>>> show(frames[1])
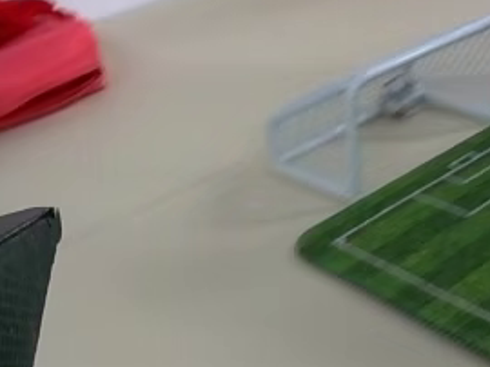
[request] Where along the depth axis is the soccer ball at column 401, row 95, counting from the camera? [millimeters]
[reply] 387
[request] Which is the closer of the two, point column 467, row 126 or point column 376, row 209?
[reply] point column 376, row 209
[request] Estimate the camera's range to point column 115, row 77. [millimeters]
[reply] 548
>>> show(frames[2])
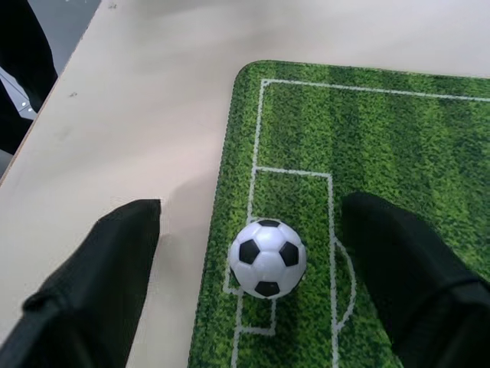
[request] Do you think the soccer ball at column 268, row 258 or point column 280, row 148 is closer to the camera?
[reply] soccer ball at column 268, row 258
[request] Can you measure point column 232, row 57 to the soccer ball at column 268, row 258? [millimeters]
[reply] 110
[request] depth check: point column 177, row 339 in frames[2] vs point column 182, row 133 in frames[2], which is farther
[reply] point column 182, row 133 in frames[2]
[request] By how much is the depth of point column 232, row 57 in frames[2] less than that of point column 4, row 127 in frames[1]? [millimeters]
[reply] 314
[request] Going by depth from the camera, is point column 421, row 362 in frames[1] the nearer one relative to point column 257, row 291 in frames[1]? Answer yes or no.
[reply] yes
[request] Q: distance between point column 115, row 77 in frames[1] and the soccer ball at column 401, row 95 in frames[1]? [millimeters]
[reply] 247
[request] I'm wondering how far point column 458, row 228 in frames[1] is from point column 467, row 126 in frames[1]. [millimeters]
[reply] 92
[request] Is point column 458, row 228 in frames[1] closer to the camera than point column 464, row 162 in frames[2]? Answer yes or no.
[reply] no
